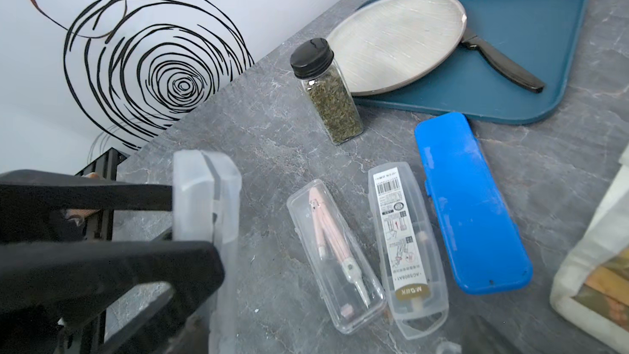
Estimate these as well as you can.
To slide the teal tray at 526,16 toward the centre of the photo, which side of it should I push, right or left?
Right

Would the NumPy slice img[:, :img.shape[1] // 2] include the part of the teal tray at 526,16?
No

